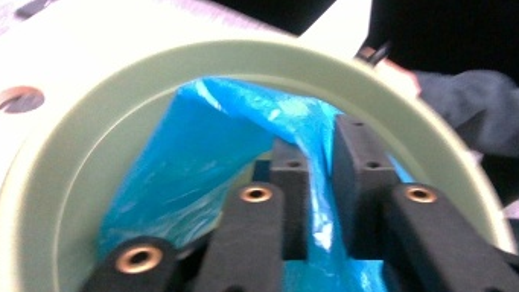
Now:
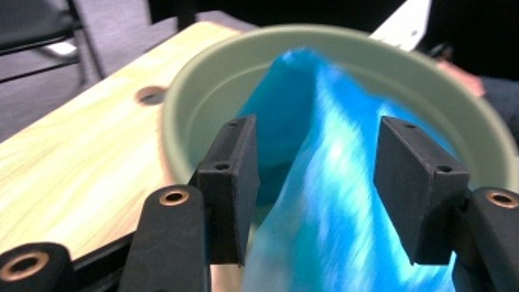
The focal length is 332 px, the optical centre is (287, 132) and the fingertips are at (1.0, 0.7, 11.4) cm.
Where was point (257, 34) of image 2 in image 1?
[164, 50]
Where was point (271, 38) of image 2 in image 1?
[181, 53]
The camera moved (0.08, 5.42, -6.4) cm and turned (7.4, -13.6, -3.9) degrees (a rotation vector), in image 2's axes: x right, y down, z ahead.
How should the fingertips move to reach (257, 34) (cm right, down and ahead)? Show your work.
In image 1: (164, 50)
Lens distortion: small
Without the rotation = (164, 50) rotated by (-7.4, 13.6, 3.9) degrees = (254, 93)
Disparity in y = 93 − 34 = 59 px
Pixels from centre = 93 − 132 = -39 px
Depth = (focal length × move down − pixels from centre × move ahead) ÷ disparity = (332 × 5.42 − (-39) × (-6.4)) ÷ 59 = (1799.44 − 249.6) ÷ 59 = 1549.84 ÷ 59 = 26.3 cm
Right of the camera = (x − centre x) × depth ÷ focal length = (257 − 287) × 26.3 ÷ 332 = -2.4 cm
Down from the camera = (y − centre y) × depth ÷ focal length = (34 − 132) × 26.3 ÷ 332 = -7.8 cm
Offset = (right, down, depth) − fingertips = (-2.4, -7.8, 26.3) − (1.0, 0.7, 11.4) = (-3.4, -8.5, 14.9) cm
Is that point where the fingertips would close? no
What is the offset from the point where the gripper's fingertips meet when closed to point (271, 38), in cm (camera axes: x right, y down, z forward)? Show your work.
In image 1: (181, 53)
Lens distortion: small
Without the rotation = (181, 53) rotated by (-7.4, 13.6, 3.9) degrees = (268, 96)
Disparity in y = 96 − 38 = 58 px
Pixels from centre = 96 − 132 = -36 px
Depth = (focal length × move down − pixels from centre × move ahead) ÷ disparity = (332 × 5.42 − (-36) × (-6.4)) ÷ 58 = (1799.44 − 230.4) ÷ 58 = 1569.04 ÷ 58 = 27.1 cm
Right of the camera = (x − centre x) × depth ÷ focal length = (271 − 287) × 27.1 ÷ 332 = -1.3 cm
Down from the camera = (y − centre y) × depth ÷ focal length = (38 − 132) × 27.1 ÷ 332 = -7.7 cm
Offset = (right, down, depth) − fingertips = (-1.3, -7.7, 27.1) − (1.0, 0.7, 11.4) = (-2.3, -8.4, 15.7) cm
Is that point where the fingertips would close? no
